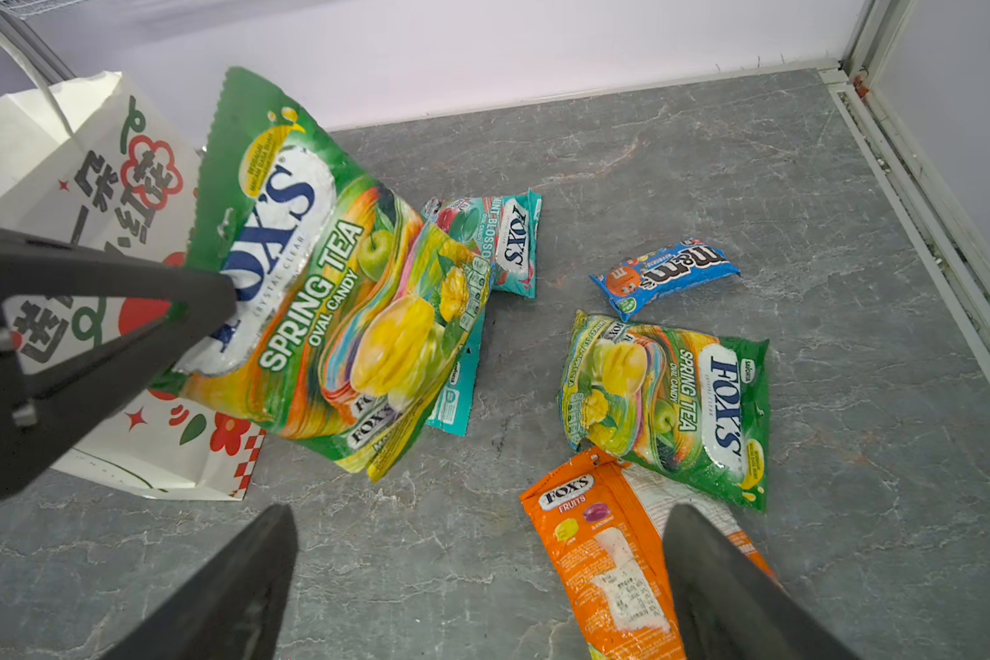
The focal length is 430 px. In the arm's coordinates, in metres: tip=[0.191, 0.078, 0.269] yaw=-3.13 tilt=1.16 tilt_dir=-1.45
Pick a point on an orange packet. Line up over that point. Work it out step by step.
Orange packet: at (598, 509)
Where the gripper would land: (567, 612)
Error right in the picture ≈ 0.030 m
Error up in the picture ≈ 0.053 m
Picture right, in the arm's axes = (cos(yaw), sin(yaw)) = (cos(-3.13), sin(-3.13)) = (-1.000, -0.012)
Picture up, in the arm's axes = (-sin(yaw), cos(yaw)) = (0.012, -1.000)
Move = error right · picture right + error up · picture up = 0.030 · (-1.000, -0.012) + 0.053 · (0.012, -1.000) = (-0.029, -0.053) m
New position = tip + move = (0.191, 0.078) + (-0.029, -0.053) = (0.162, 0.025) m
Length of the move = √((-0.029)² + (-0.053)²) = 0.060 m
Lined up to begin with (within 0.02 m)? 0.060 ≥ 0.02, so no
